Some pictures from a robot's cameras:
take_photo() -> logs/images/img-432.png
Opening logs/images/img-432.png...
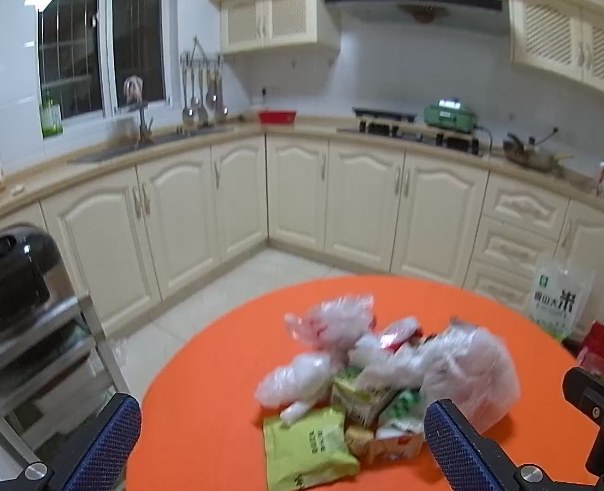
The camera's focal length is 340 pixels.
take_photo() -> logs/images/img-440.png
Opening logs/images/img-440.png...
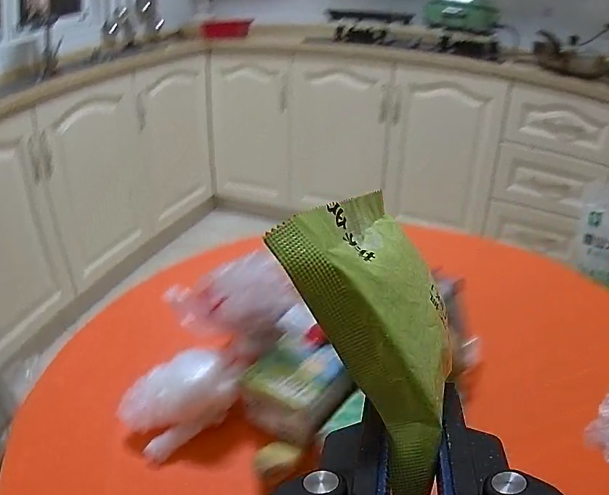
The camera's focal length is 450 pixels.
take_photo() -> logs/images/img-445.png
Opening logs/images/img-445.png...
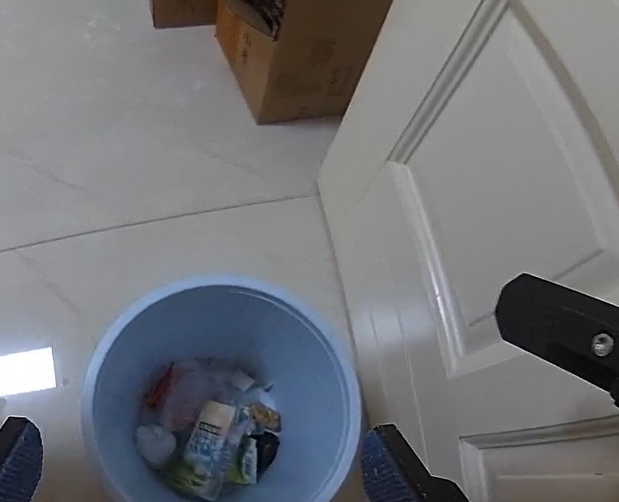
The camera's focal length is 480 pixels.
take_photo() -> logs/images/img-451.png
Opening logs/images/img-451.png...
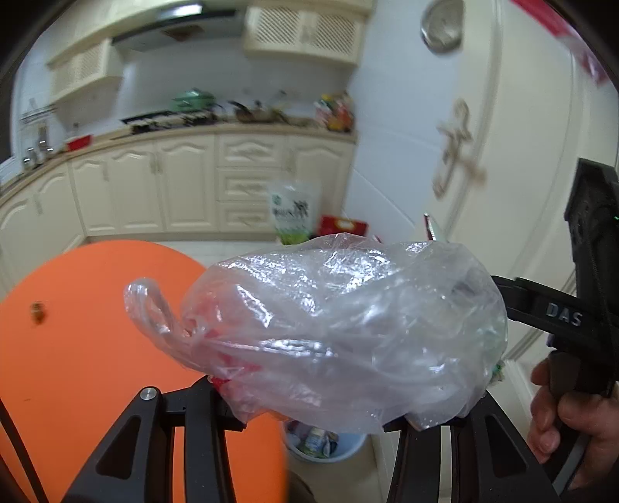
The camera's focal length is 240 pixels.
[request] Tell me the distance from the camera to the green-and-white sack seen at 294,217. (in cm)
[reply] 152 centimetres.
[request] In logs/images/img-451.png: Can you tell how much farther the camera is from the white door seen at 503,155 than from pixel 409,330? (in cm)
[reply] 34 centimetres.
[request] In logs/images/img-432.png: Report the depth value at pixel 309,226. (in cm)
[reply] 213 centimetres.
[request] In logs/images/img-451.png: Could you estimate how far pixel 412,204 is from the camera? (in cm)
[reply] 95 centimetres.
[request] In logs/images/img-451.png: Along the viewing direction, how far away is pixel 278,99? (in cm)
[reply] 152 centimetres.
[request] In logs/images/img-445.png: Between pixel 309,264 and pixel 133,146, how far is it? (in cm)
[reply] 35 centimetres.
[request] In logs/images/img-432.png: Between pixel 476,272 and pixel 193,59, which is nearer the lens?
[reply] Pixel 476,272.
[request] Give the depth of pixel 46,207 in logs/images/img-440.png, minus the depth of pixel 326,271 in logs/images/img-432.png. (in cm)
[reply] -81 centimetres.
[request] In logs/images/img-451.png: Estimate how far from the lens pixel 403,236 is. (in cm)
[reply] 103 centimetres.
